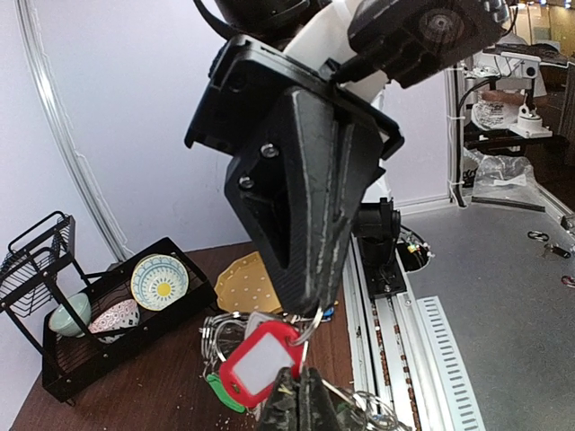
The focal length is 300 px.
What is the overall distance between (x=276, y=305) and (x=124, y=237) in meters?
0.620

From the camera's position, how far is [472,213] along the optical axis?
645 mm

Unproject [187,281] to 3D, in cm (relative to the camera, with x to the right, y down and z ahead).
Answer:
(-22.0, 11.5, 57.6)

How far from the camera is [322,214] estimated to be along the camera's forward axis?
99 millimetres

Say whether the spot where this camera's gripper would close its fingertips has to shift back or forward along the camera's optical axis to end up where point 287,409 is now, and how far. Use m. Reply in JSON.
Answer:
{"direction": "back", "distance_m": 0.026}

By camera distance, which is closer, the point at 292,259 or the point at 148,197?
the point at 292,259

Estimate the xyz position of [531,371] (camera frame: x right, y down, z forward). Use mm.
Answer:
(330, 207, 302)

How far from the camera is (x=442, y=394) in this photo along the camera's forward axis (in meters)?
0.328

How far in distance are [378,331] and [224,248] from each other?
462 mm

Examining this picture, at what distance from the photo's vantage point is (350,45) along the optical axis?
0.307 feet

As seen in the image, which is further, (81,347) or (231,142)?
(81,347)

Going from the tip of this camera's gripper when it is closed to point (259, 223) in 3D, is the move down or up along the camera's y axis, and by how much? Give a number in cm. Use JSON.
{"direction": "up", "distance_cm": 5.3}

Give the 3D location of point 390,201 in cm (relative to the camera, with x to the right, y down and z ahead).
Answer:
(15.7, -3.8, 48.8)

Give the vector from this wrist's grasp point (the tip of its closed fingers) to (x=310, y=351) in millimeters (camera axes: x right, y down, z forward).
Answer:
(21, 148, 355)

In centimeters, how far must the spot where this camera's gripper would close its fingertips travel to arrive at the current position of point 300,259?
4.1

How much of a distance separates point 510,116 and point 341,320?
1156mm

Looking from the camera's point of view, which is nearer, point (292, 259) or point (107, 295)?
point (292, 259)

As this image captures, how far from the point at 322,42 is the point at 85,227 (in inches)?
36.11

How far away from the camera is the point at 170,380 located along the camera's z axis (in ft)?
1.443

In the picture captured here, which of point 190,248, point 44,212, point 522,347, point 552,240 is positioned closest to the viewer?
point 522,347

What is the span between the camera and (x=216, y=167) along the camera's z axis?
0.730m

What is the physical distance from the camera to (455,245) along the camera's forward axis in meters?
0.569

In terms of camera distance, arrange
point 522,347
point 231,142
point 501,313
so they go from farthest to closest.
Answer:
point 501,313 > point 522,347 > point 231,142

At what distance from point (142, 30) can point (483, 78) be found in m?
0.805

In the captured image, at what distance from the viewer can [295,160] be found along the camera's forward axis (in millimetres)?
102

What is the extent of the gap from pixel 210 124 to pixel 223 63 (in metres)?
0.029

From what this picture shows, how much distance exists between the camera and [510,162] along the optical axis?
2.330 feet
